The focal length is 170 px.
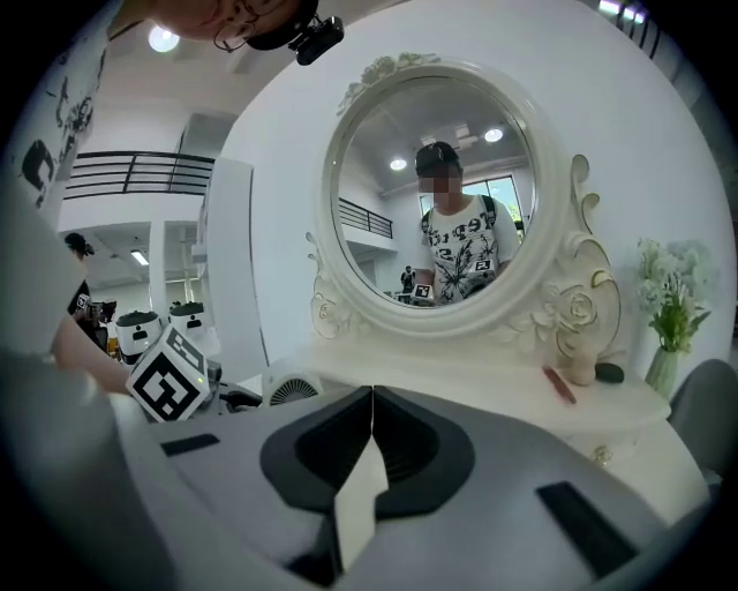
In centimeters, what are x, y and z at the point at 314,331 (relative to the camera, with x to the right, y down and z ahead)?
(-17.0, 10.3, 50.1)

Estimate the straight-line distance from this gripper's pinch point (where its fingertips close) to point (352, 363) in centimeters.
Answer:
27.5

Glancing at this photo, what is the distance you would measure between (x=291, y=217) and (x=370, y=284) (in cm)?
42.3

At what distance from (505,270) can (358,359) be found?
32.9 cm

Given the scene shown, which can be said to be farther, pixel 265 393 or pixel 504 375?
pixel 504 375

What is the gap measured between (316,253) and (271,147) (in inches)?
30.54

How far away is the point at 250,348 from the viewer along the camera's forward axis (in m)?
0.895

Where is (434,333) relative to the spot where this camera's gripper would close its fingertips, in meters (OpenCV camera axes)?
(0.115, 0.008, 0.179)

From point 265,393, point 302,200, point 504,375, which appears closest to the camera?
point 265,393

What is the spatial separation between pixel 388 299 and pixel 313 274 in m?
0.272

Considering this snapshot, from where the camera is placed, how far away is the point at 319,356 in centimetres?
41.9

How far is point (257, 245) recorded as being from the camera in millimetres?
826

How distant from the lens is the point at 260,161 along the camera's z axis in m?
0.761

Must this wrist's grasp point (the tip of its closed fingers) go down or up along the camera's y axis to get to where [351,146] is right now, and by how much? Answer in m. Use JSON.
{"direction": "up", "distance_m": 0.475}

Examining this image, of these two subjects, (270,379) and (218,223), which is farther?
(218,223)

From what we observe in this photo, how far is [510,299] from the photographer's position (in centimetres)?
21.4

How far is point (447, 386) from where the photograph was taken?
0.241 metres

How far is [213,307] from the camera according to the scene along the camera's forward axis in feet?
2.433

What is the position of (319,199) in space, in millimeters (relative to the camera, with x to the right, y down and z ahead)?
(-134, -258, 413)

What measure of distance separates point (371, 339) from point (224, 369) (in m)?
0.954

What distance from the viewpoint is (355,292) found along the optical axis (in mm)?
374

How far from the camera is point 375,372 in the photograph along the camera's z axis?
0.318m

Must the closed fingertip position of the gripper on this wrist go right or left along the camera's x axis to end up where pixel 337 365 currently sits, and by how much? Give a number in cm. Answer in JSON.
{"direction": "left", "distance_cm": 6.7}

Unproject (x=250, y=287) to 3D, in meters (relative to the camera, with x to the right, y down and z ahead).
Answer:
(-0.706, -0.056, 0.904)

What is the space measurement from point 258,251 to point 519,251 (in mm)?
1041

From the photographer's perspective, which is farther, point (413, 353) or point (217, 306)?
point (217, 306)

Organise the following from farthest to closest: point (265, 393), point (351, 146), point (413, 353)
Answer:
1. point (351, 146)
2. point (413, 353)
3. point (265, 393)
